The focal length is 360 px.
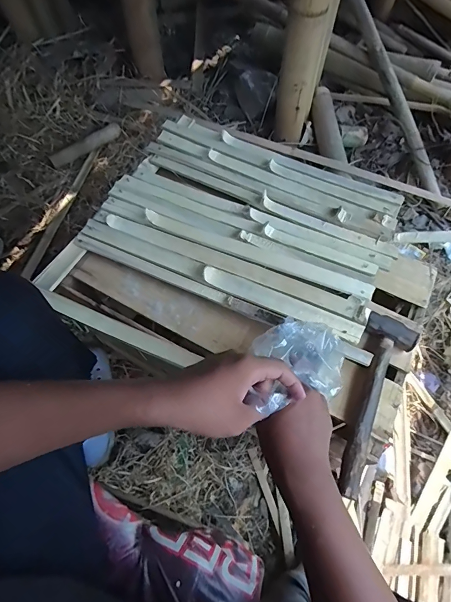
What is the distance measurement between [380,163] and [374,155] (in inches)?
1.59

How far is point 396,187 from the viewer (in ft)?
3.528

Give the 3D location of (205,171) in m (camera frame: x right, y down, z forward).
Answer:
(-0.039, -0.255, 0.704)

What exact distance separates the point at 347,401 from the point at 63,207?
929 mm

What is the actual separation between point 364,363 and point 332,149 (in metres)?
0.805

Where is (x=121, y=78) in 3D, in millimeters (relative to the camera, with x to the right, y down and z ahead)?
(-337, -717, 1156)

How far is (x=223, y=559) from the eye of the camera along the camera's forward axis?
558 millimetres

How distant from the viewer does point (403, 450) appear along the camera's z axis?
792 mm

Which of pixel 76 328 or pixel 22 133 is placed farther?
pixel 22 133

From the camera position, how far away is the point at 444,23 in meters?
1.345

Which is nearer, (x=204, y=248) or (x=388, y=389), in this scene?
(x=388, y=389)

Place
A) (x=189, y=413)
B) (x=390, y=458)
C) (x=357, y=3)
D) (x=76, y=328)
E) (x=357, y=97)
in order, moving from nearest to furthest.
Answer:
1. (x=189, y=413)
2. (x=390, y=458)
3. (x=76, y=328)
4. (x=357, y=3)
5. (x=357, y=97)

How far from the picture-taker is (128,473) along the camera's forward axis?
29.39 inches

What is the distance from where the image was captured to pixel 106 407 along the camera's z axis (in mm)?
313

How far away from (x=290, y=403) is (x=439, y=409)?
2.246 ft

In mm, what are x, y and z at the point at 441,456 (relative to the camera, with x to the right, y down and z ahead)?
(469, 338, 780)

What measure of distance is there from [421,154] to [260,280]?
0.834 meters

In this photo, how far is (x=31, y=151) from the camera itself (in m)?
1.095

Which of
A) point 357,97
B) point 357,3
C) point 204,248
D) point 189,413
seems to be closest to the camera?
point 189,413

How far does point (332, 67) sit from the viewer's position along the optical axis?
1.180 meters

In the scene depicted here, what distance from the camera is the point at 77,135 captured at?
1.150m

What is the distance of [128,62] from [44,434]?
1266 millimetres

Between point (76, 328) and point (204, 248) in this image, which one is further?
point (76, 328)
